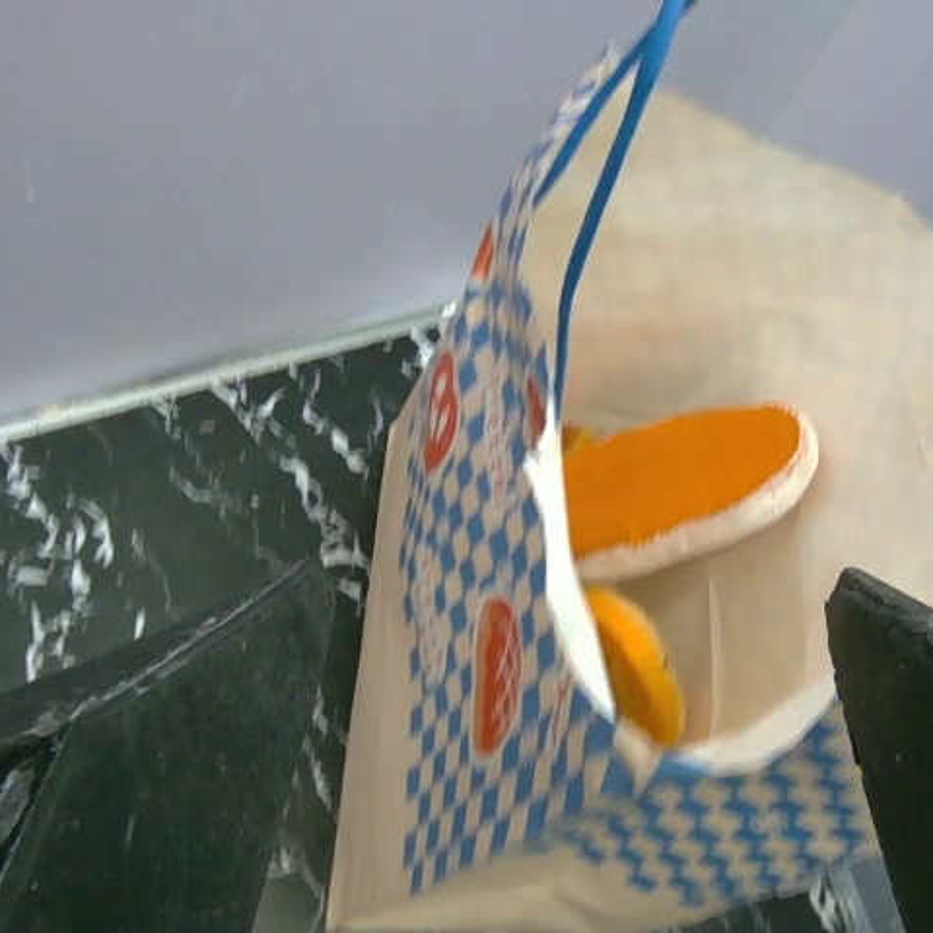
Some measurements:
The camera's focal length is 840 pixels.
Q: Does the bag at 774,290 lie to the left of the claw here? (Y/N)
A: N
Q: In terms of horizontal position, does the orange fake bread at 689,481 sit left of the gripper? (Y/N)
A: N
